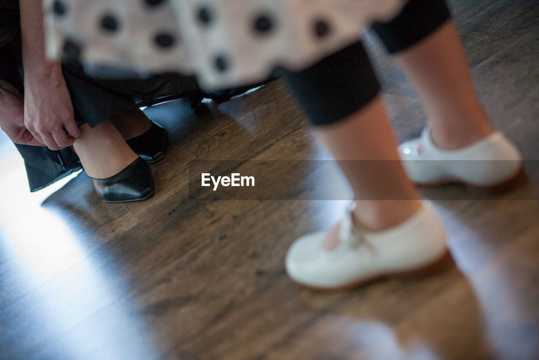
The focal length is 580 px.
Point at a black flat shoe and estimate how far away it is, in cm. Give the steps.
Location: (126, 184)
Edge pixels: (96, 192), (153, 176)
Span in pixels = √((153 − 96)² + (192 − 176)²) = 59 px
Physical span ≈ 13.5 cm
Distance from the camera = focal length × physical span ÷ span in pixels = 580 × 13.5 ÷ 59 = 132.7 cm
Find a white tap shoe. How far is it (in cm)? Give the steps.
Location: (369, 253)
Edge pixels: (287, 267), (444, 240)
Span in pixels = √((444 − 287)² + (267 − 240)²) = 159 px
Physical span ≈ 23.8 cm
Distance from the camera = focal length × physical span ÷ span in pixels = 580 × 23.8 ÷ 159 = 86.8 cm
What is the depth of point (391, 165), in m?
0.800
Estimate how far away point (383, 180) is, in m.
0.804
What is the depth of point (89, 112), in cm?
127.1
